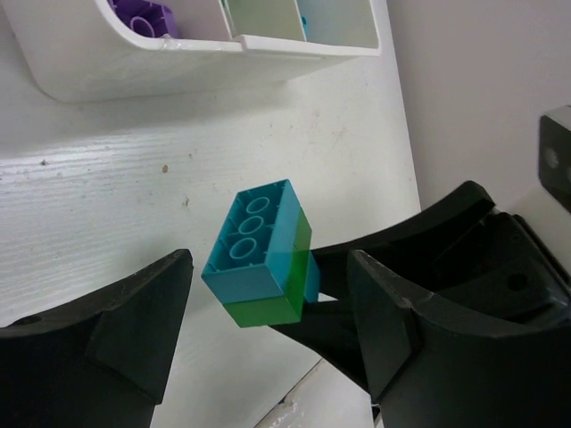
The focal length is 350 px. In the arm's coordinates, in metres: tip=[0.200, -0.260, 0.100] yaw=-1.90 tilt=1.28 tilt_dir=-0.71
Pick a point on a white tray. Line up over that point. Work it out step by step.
White tray: at (134, 71)
Going straight down, the gripper lands at: (273, 257)
Gap right in the picture ≈ -0.052 m
Gap up in the picture ≈ 0.077 m
Picture right, in the arm's axes = (cos(yaw), sin(yaw)) = (cos(-1.90), sin(-1.90)) = (-0.323, -0.946)
Picture up, in the arm's axes = (-sin(yaw), cos(yaw)) = (0.946, -0.323)
Move = gap right × picture right + gap up × picture up = -0.052 × (-0.323, -0.946) + 0.077 × (0.946, -0.323) = (0.090, 0.024) m
Target = tip + move = (0.200, -0.260) + (0.090, 0.024) = (0.290, -0.236) m
Distance to move = √(0.090² + 0.024²) = 0.093 m
Lined up before the move (within 0.02 m)? 0.093 ≥ 0.02, so no
